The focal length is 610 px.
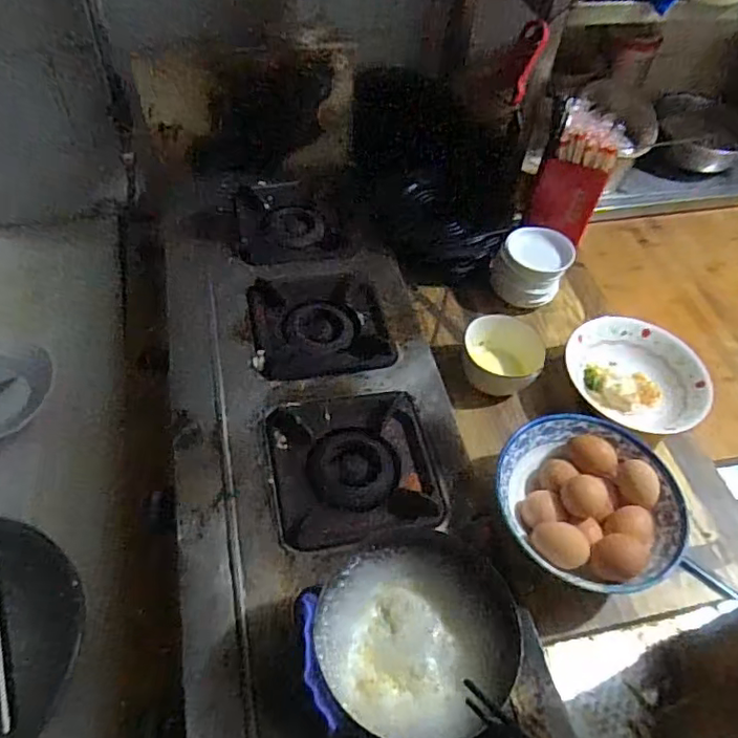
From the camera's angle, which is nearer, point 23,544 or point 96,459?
point 23,544

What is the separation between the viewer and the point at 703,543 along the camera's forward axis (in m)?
0.68

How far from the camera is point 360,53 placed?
0.90m

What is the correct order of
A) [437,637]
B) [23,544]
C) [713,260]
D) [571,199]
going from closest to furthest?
[437,637] < [23,544] < [571,199] < [713,260]

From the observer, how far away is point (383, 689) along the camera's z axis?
1.587 ft

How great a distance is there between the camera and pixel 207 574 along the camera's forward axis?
56.5 cm

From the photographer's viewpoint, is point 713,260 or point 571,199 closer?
point 571,199

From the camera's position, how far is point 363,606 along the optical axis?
0.53m

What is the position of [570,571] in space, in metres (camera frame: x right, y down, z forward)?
(0.192, 0.193, 0.575)

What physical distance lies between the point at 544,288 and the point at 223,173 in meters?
0.52

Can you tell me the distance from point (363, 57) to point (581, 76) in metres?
0.43

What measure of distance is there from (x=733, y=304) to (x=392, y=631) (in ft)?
2.67

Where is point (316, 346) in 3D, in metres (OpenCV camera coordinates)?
(-0.067, -0.028, 0.762)

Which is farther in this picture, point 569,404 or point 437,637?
point 569,404

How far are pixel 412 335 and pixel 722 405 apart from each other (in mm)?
459

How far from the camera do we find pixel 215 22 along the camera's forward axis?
0.88 meters

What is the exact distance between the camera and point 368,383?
73.6 cm

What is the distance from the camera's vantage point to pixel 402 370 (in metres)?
0.75

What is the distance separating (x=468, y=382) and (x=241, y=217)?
1.430 feet

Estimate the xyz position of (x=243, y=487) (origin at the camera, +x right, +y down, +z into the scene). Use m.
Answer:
(-0.131, 0.124, 0.631)

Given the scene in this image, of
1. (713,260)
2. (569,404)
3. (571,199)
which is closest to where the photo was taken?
(569,404)

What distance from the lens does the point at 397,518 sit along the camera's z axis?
0.64 m

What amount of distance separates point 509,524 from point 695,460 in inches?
11.97
